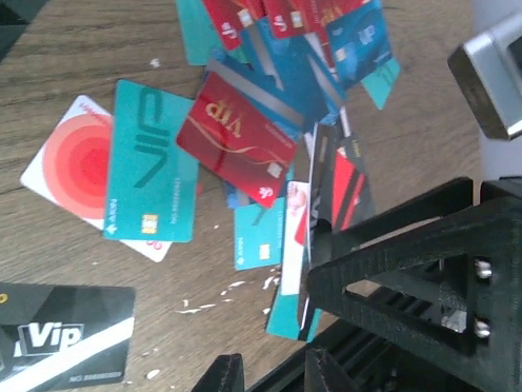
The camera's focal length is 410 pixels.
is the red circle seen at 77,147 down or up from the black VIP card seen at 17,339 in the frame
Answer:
Up
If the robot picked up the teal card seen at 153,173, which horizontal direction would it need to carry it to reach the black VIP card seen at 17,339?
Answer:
Left
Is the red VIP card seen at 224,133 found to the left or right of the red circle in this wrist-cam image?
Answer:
Right
